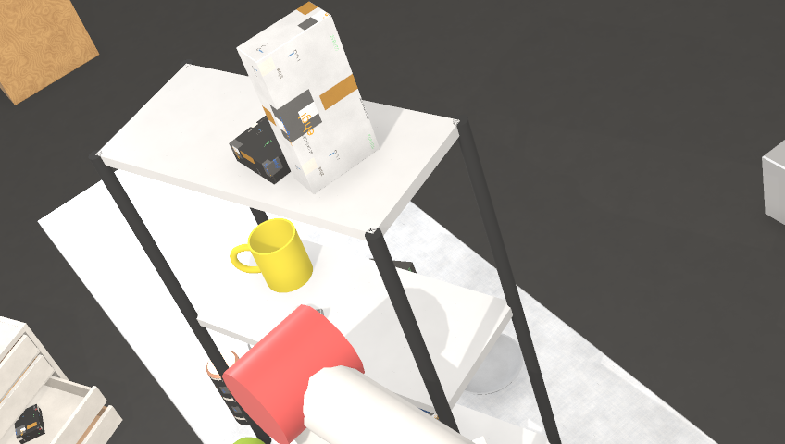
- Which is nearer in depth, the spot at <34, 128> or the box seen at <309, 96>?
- the box seen at <309, 96>
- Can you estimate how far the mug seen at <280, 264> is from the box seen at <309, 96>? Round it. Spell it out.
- forty-two centimetres
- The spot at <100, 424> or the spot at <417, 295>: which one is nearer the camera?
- the spot at <417, 295>
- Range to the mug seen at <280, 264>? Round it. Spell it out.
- one hundred fifty-two centimetres
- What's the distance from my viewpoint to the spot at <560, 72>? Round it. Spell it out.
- three hundred seventy-five centimetres
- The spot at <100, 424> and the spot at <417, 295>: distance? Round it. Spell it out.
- one hundred seventy-four centimetres
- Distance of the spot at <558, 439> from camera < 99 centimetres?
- no
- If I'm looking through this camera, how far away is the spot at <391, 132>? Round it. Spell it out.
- one hundred twenty-five centimetres
